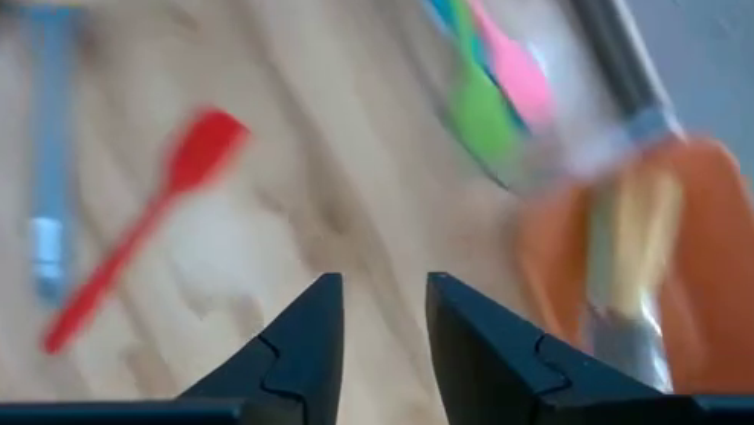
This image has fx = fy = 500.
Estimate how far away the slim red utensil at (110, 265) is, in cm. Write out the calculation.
True span ~ 20.8 cm
Edges: (45, 348), (230, 116)
Span in the image = sqrt((230 - 45)**2 + (348 - 116)**2) = 297 px
Distance = focal length * true span / span in the image = 500 * 20.8 / 297 = 35.0 cm
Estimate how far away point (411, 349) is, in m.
0.371
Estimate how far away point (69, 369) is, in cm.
34.8
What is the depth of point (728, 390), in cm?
35.8
